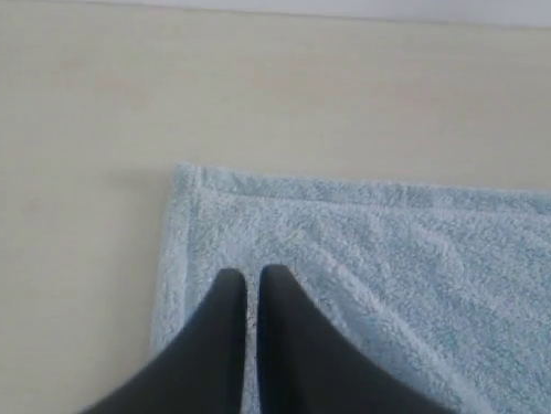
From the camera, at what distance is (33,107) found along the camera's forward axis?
372mm

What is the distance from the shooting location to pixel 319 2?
1.499ft

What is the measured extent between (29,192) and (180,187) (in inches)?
3.66

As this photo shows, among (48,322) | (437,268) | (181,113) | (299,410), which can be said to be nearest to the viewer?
(299,410)

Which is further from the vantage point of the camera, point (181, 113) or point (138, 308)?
point (181, 113)

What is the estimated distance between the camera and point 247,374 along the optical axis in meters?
0.11

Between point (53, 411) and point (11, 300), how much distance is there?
0.217ft

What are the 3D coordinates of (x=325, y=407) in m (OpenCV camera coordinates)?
(0.006, 0.023, 0.065)

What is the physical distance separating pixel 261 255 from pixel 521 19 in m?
0.34

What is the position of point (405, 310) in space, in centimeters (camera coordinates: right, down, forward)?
(7.4, 5.9, 31.8)

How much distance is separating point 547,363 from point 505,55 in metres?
0.27

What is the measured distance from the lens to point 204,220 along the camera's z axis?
1.100 feet

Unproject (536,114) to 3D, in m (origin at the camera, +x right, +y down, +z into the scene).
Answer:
(0.198, -0.071, 0.424)

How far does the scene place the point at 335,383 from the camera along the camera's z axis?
72mm

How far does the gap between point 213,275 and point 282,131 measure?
12.4cm

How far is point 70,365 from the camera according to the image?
0.28 m

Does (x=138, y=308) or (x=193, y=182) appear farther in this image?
(x=193, y=182)

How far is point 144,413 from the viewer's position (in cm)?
6.2

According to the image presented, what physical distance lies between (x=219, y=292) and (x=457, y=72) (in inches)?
15.55

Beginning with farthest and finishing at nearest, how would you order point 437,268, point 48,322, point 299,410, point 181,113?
1. point 181,113
2. point 437,268
3. point 48,322
4. point 299,410

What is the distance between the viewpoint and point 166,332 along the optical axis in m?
0.29

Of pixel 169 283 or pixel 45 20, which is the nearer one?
pixel 169 283

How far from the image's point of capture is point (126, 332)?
0.957ft
